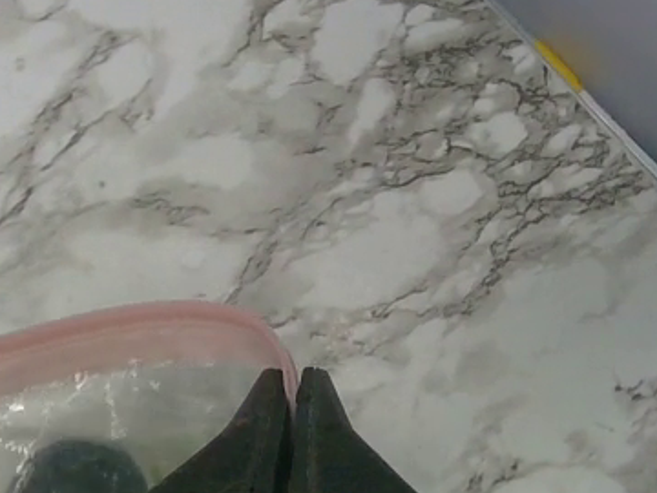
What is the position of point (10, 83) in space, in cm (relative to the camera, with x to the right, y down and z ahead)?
(-17.4, -8.9, 39.6)

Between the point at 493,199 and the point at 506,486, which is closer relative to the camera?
the point at 506,486

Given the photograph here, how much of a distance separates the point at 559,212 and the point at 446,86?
0.091m

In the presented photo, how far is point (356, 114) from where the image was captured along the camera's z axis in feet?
1.283

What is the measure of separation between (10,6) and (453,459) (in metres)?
0.344

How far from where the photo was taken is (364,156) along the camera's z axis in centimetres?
38.6

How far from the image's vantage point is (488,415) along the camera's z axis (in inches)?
13.95

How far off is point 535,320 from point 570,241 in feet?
0.151

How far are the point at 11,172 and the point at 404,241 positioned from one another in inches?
8.35

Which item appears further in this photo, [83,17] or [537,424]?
[83,17]

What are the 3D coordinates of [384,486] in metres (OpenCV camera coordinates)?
(0.007, 0.029, 0.085)

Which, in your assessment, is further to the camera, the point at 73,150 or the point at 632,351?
the point at 73,150

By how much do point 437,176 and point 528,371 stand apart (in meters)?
0.112

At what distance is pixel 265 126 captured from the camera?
390 mm

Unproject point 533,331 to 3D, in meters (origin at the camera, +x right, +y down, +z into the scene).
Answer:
(0.105, 0.044, 0.364)

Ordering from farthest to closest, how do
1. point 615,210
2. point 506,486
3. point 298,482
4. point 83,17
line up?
point 83,17 → point 615,210 → point 506,486 → point 298,482

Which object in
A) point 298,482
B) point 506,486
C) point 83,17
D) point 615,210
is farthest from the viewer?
point 83,17

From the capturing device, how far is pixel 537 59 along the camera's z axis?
0.399m

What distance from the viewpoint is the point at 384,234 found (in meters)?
0.376

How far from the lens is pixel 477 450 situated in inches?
13.80

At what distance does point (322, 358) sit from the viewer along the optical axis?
14.22 inches

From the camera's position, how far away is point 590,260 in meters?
0.372

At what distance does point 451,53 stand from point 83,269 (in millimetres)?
229
